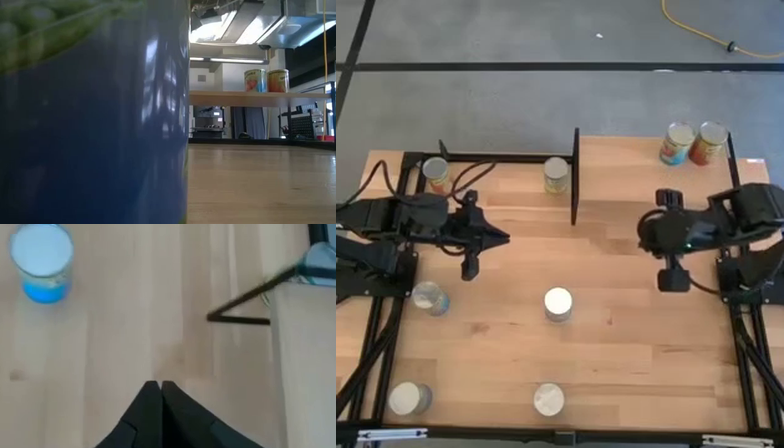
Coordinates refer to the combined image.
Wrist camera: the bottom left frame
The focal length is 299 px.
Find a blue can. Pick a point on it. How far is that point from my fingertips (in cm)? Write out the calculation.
Where the fingertips would meet: pixel (156, 395), depth ≈ 10.9 cm
Blue can: pixel (42, 260), depth ≈ 32.0 cm
Ahead = object depth - fingertip depth = 32.0 - 10.9 = 21.1 cm
Right of the fingertips ≈ -10.2 cm
Down from the fingertips ≈ -11.1 cm
Distance = √(ahead² + right² + down²) = √(21.1² + (-10.2)² + (-11.1)²) = 25.9 cm
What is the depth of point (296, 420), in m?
0.29
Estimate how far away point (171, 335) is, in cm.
43.5
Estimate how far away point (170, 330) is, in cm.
43.6
